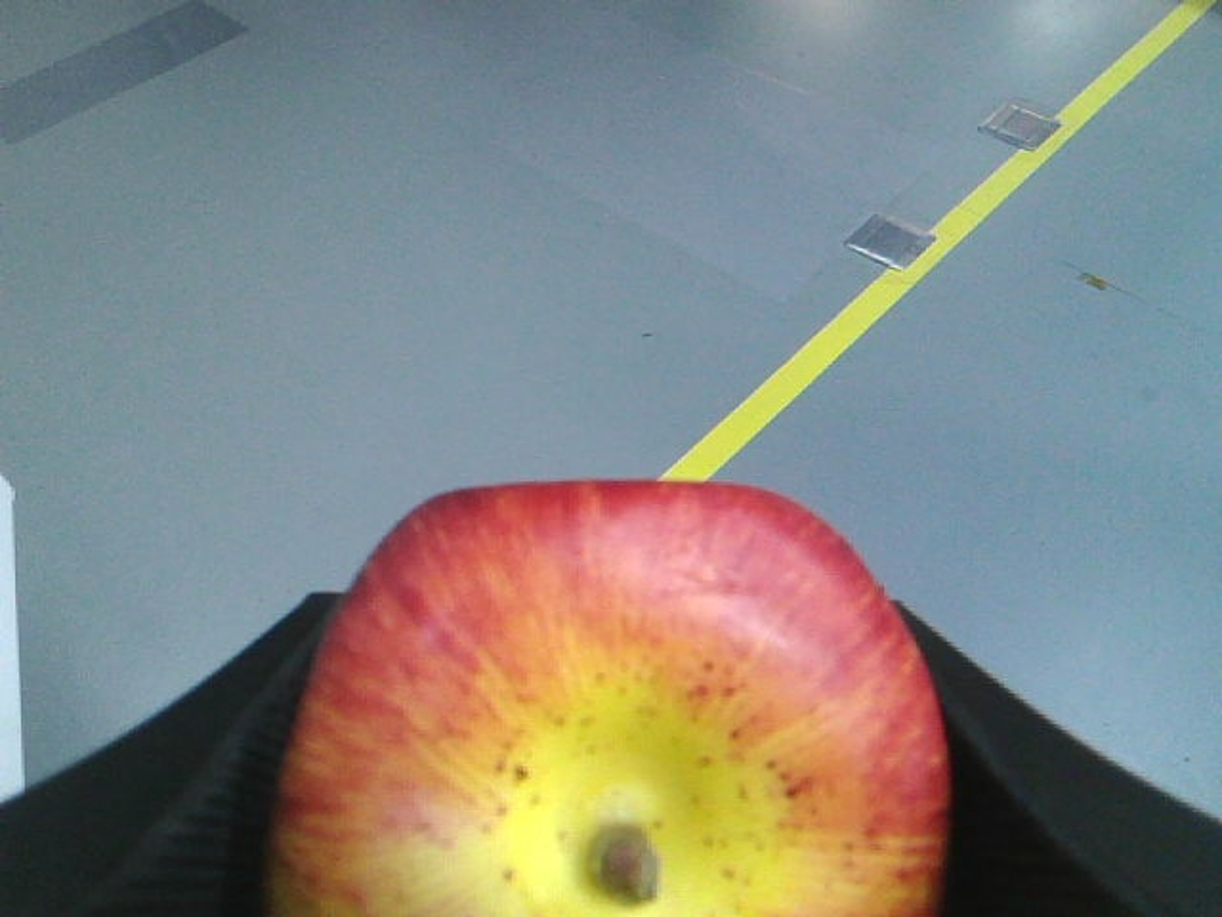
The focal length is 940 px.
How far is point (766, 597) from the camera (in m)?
0.093
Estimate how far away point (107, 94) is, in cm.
207.8
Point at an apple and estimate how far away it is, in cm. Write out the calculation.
Location: (596, 698)
Edge pixels: (302, 699), (936, 699)
Size in the image = 936 - 302 = 634 px
Actual size ~ 6.1 cm
Depth = focal length * actual size / size in the image = 940 * 6.1 / 634 = 9.0 cm
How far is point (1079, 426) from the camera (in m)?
1.379
